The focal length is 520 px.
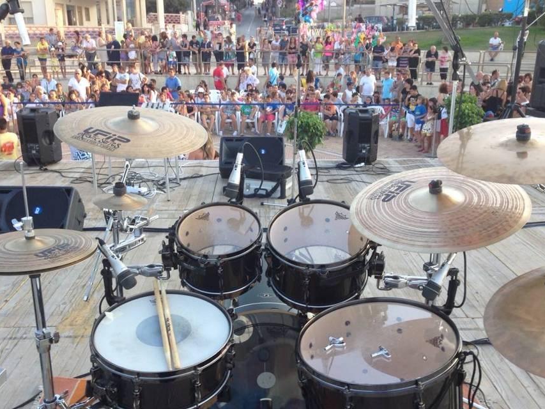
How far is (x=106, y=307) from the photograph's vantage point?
4.06m

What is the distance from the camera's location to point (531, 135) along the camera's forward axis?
8.38 feet

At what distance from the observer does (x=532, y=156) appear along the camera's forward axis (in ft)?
7.86

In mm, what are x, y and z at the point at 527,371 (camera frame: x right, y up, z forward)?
(845, -554, 1709)

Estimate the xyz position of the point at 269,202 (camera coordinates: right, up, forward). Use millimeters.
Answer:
(-32, 19, 6344)

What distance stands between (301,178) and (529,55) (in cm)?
1772

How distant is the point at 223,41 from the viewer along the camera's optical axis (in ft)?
59.3

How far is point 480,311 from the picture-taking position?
3.97 meters

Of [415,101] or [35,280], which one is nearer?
[35,280]

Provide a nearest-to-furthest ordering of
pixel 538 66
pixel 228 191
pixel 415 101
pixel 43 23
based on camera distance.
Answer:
pixel 228 191
pixel 538 66
pixel 415 101
pixel 43 23

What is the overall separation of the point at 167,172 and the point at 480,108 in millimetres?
5995

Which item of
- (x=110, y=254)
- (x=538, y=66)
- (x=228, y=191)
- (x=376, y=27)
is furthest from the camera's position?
(x=376, y=27)

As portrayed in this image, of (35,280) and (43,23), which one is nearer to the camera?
(35,280)

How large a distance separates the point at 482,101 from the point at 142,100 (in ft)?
24.8

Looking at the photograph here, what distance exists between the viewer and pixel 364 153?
7.91m

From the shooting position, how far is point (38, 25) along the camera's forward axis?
28932 millimetres

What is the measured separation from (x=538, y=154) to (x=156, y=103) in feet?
25.2

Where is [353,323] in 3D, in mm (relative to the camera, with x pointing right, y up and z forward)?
(391, -579, 2508)

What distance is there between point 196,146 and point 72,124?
0.89 m

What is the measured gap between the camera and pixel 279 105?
1273 centimetres

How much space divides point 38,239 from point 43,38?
744 inches

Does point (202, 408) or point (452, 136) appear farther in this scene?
point (452, 136)

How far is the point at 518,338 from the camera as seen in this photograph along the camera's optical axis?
1.84 m
